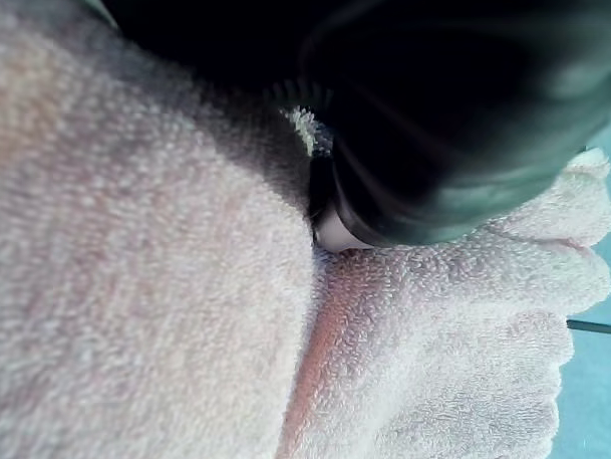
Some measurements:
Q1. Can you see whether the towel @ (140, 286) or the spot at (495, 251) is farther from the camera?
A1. the spot at (495, 251)

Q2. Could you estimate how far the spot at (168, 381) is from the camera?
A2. 7.3 cm

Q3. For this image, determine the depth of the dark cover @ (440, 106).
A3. 5.2 cm

